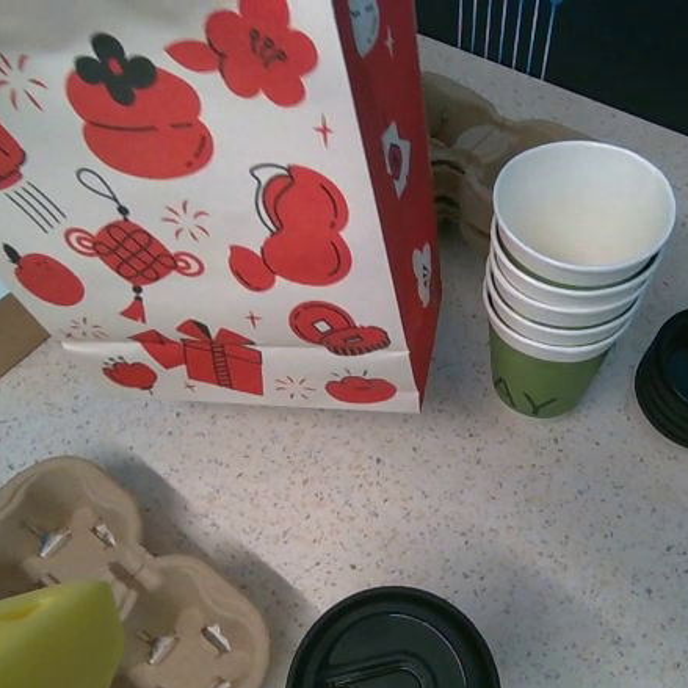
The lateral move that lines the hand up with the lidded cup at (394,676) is 0.5 cm to the left.
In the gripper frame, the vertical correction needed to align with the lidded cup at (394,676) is 14.2 cm down.
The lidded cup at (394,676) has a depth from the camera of 24.5 cm.
